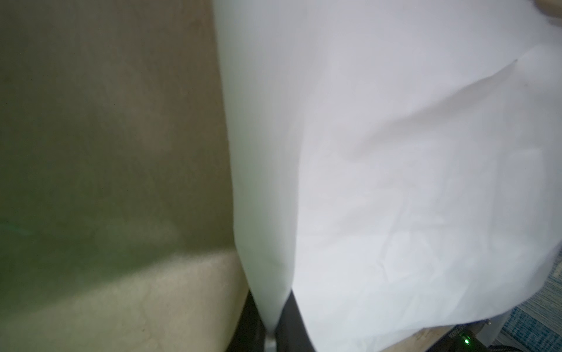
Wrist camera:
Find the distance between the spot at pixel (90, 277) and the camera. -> 78mm
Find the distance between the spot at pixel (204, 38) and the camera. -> 66mm
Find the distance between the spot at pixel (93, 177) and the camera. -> 68mm
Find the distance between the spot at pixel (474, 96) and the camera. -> 112mm
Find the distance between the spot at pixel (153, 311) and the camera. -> 95mm
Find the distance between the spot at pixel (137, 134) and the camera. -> 68mm
